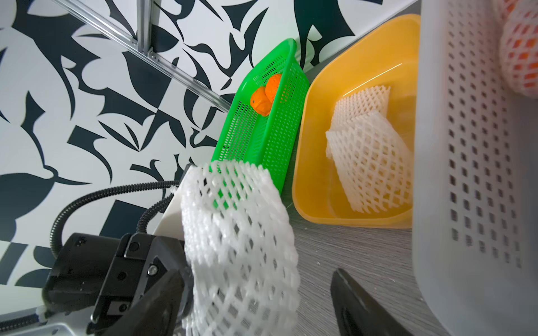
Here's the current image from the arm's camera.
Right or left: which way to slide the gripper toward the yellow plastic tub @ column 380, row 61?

Hmm, right.

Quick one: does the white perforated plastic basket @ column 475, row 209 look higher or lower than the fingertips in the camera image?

In the camera image, the white perforated plastic basket @ column 475, row 209 appears higher than the fingertips.

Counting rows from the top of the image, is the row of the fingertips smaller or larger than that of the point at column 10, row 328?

The row number is smaller for the fingertips.

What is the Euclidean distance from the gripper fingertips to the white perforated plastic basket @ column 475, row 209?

The white perforated plastic basket @ column 475, row 209 is 5.6 inches away.

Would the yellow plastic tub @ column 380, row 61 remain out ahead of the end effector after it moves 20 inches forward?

Nope.

